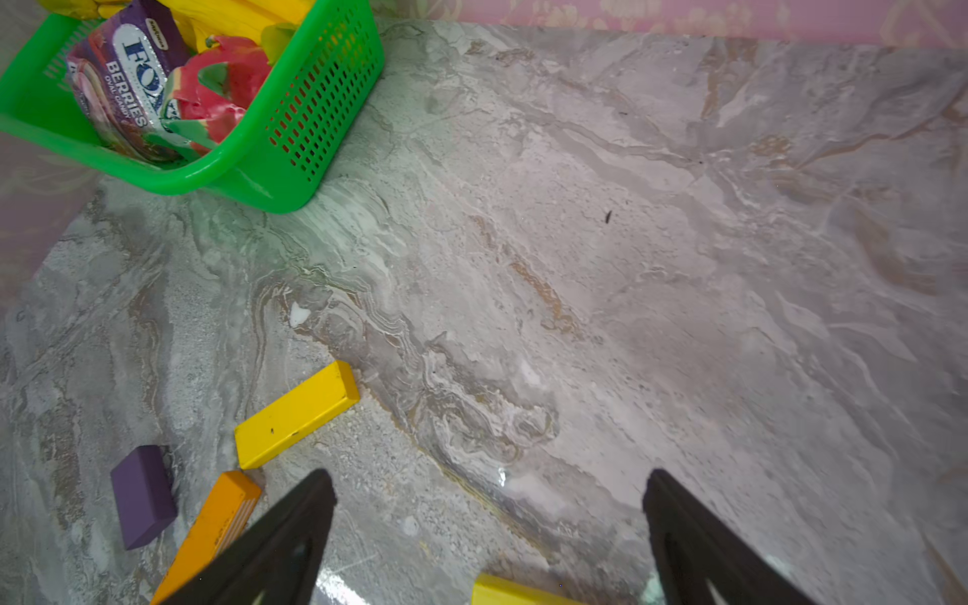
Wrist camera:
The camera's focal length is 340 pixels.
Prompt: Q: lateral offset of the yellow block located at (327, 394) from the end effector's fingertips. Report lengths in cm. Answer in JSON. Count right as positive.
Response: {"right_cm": -11.1}

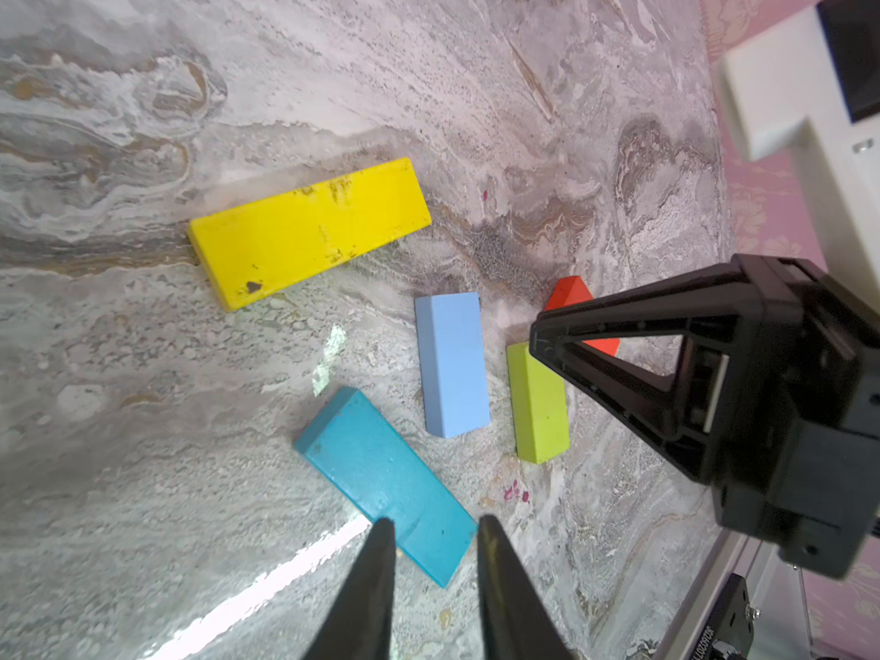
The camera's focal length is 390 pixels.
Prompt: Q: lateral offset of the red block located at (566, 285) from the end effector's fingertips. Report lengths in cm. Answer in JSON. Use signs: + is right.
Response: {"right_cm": 7.9}

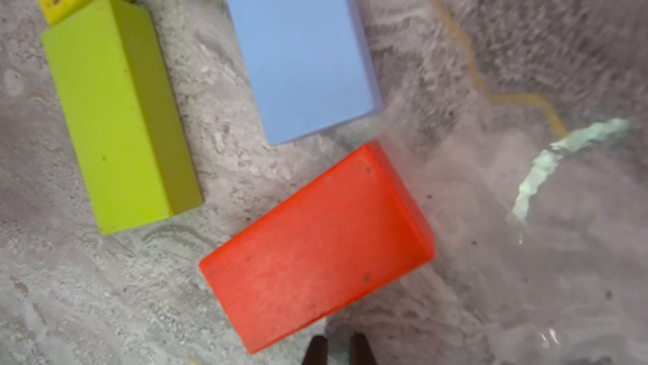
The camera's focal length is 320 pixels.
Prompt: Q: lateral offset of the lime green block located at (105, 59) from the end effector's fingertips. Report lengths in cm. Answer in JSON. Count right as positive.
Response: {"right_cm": -6.6}

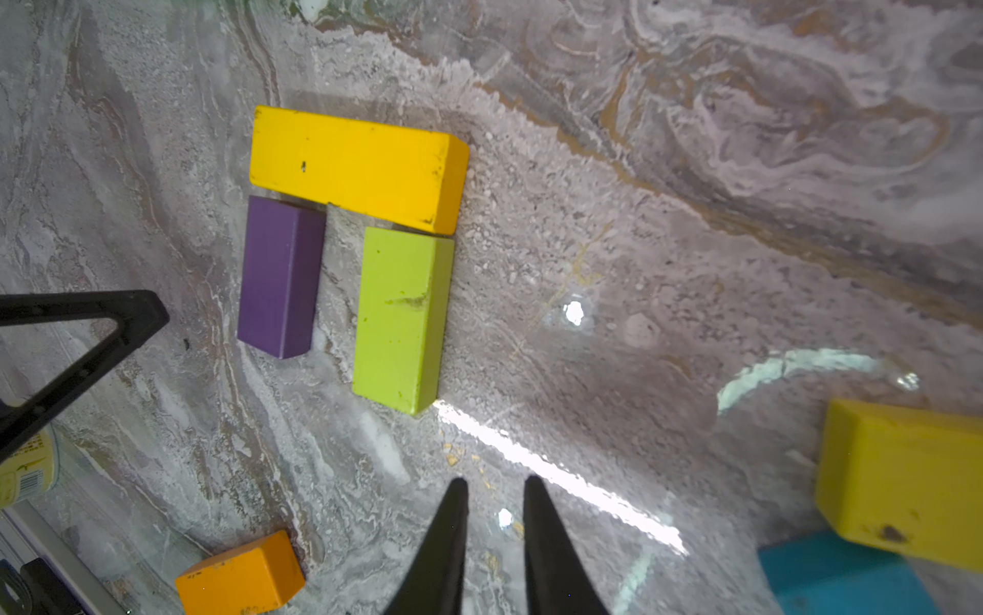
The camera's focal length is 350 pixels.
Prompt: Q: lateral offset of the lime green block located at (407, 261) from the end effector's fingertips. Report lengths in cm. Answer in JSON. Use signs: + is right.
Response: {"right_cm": -3.0}

